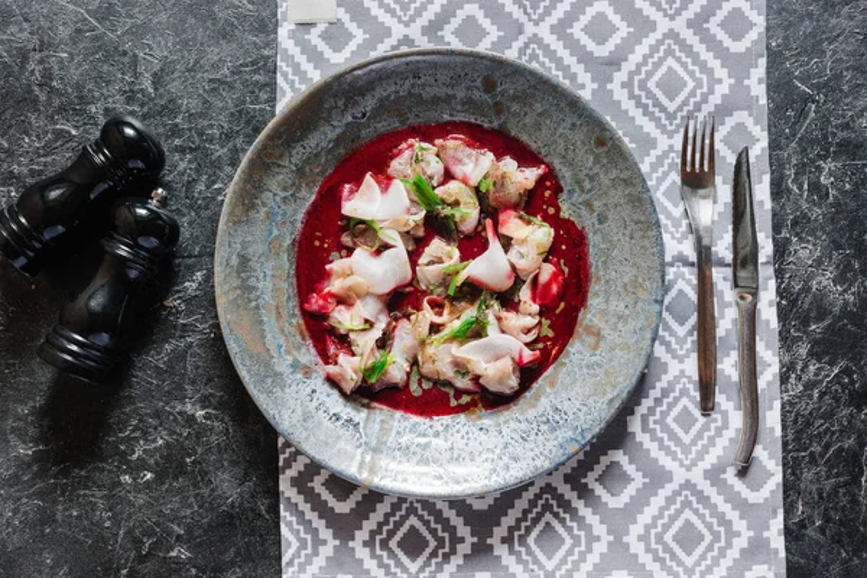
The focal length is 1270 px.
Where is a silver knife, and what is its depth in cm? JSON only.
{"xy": [746, 304], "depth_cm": 87.8}
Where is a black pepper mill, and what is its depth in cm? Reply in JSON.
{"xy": [111, 291], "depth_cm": 84.9}
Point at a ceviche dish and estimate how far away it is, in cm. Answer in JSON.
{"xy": [440, 270], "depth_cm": 87.3}
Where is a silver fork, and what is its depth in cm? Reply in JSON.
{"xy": [701, 234], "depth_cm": 88.1}
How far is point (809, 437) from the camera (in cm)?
89.6
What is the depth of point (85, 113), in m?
0.91
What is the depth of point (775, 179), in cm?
90.2
